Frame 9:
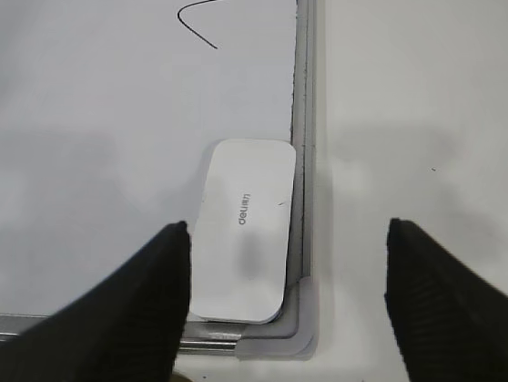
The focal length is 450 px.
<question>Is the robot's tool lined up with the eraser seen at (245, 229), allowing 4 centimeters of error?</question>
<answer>No</answer>
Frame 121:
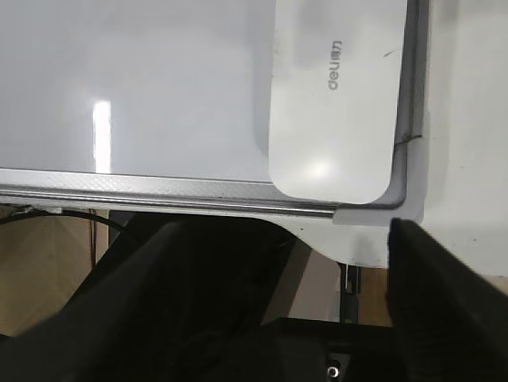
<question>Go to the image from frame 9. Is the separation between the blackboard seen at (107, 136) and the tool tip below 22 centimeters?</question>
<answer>No</answer>
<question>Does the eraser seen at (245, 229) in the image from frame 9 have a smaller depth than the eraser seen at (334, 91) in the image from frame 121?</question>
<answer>No</answer>
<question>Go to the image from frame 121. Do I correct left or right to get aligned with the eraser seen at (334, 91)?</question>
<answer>Right</answer>
